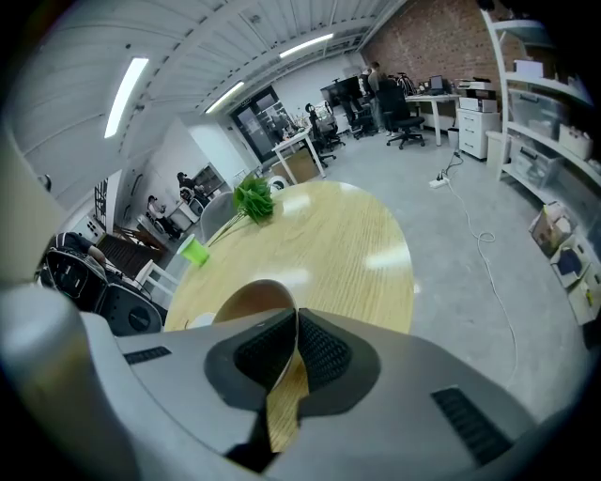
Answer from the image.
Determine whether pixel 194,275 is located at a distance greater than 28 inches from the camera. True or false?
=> False
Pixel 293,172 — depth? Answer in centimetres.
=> 233.8 centimetres
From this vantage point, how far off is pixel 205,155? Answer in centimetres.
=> 282.6 centimetres
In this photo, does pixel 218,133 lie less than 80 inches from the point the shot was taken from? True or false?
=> False
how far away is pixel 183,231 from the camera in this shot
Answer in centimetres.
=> 399.2 centimetres
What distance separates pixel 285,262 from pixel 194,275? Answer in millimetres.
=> 320 millimetres
